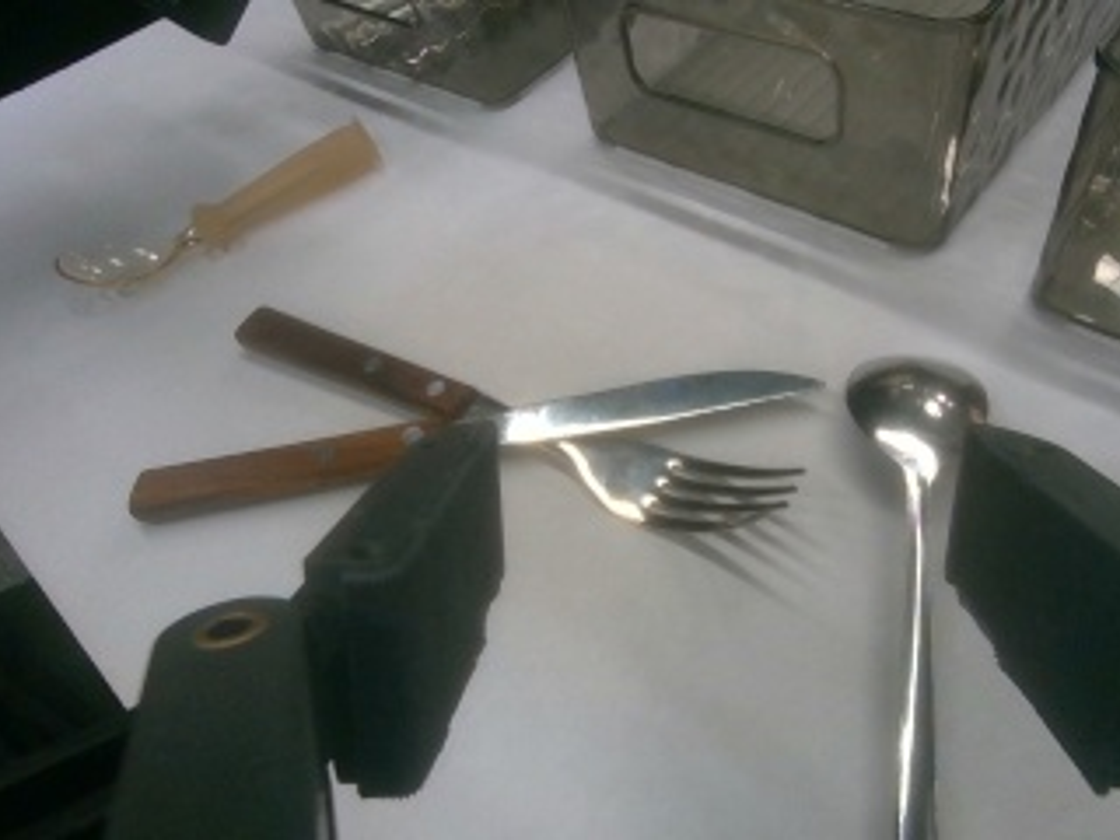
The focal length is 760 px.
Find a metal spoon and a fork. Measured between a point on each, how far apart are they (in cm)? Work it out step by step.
Metal spoon: pixel (334, 159), depth ≈ 31.3 cm
Fork: pixel (659, 488), depth ≈ 20.6 cm
Offset in the image plane ≈ 18.4 cm
Depth offset = 31.3 − 20.6 = 10.7 cm
Distance = √(offset in the image plane² + depth offset²) = √(18.4² + 10.7²) = 21.3 cm
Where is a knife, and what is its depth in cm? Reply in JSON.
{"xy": [299, 467], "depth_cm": 21.9}
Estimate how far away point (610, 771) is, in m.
0.167
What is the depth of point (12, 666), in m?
0.286
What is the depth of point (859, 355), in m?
0.227
